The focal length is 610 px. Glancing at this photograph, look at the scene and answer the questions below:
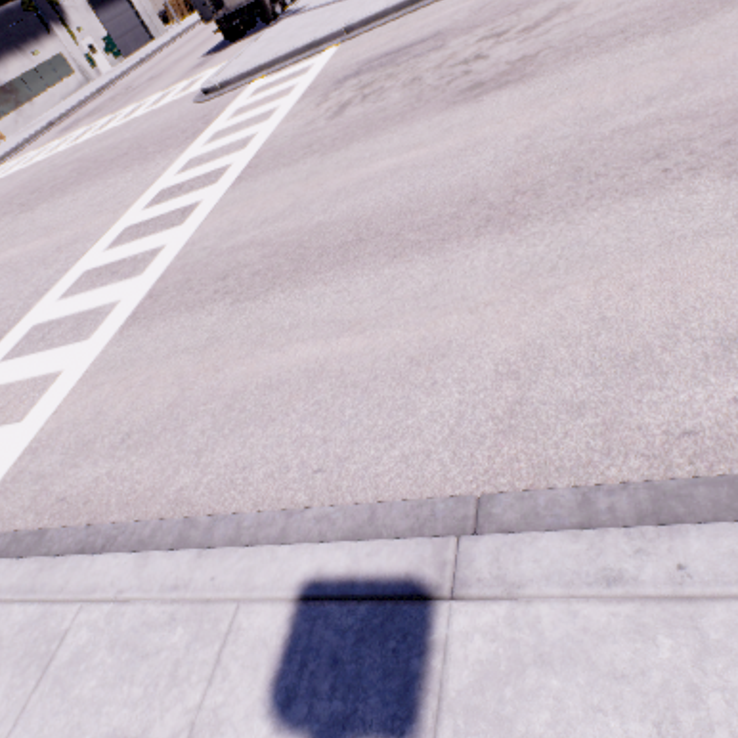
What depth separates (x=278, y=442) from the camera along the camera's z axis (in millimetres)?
4806

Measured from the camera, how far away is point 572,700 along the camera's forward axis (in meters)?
2.44

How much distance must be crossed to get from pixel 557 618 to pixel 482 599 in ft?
1.15

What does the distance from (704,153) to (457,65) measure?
598 centimetres

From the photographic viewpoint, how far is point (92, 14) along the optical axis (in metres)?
44.1

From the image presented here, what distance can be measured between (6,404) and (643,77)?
8465 millimetres

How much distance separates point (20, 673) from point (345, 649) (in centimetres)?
220

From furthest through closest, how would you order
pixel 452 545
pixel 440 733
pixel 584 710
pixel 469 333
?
1. pixel 469 333
2. pixel 452 545
3. pixel 440 733
4. pixel 584 710

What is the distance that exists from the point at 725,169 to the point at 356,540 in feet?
13.6

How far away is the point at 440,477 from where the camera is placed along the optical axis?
12.7 ft

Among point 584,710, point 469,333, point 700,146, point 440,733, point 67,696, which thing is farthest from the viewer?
point 700,146

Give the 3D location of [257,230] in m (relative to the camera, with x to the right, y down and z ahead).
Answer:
(-1.52, -1.92, 8.32)

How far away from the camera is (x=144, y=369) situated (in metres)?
6.70

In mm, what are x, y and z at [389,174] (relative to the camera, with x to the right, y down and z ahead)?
(269, -2527, 7779)

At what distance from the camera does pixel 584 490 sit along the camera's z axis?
10.8ft

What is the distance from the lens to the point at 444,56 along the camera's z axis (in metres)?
10.7

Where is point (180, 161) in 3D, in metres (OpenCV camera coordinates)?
(-4.16, -4.62, 13.39)

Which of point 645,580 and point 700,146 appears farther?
point 700,146

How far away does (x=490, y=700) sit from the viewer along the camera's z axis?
8.44 ft

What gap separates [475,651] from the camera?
274 cm

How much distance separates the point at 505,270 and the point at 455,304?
53 cm

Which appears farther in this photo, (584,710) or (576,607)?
(576,607)
